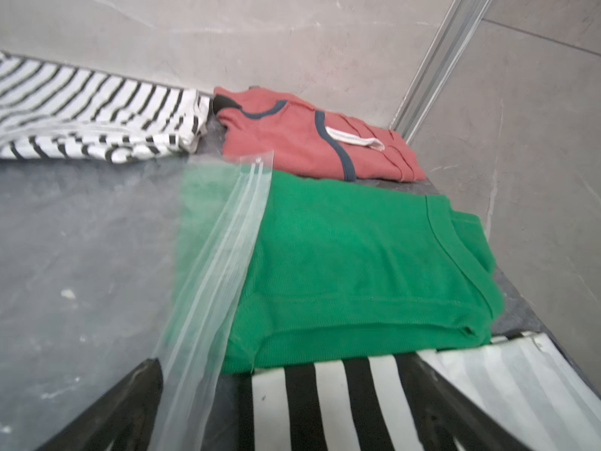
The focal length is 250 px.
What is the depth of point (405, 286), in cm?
20.8
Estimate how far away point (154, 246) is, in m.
0.187
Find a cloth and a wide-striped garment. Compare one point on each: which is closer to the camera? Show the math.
Cloth: pixel (269, 121), depth: about 33.0 cm
Wide-striped garment: pixel (21, 108), depth: about 25.0 cm
Compare the depths: 25.0 < 33.0
Closer: wide-striped garment
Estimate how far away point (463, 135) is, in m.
0.439
